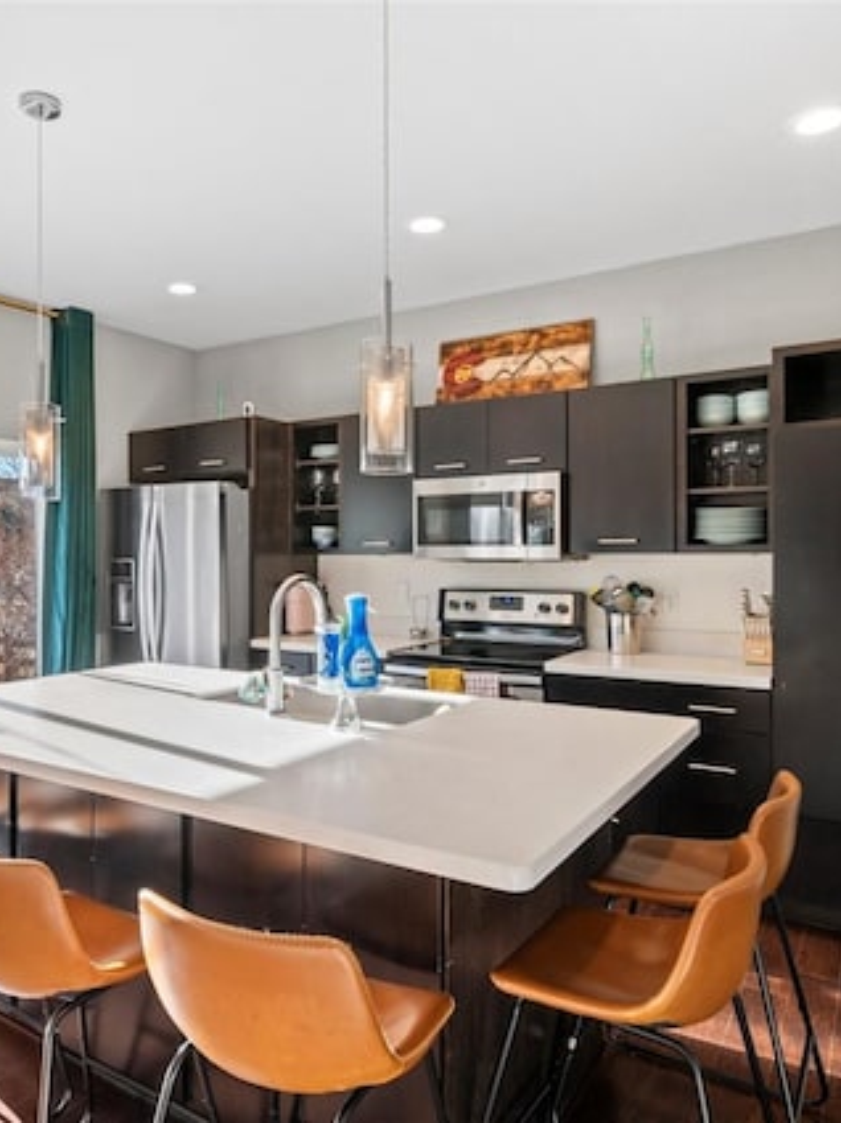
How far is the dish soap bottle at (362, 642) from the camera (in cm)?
230.3
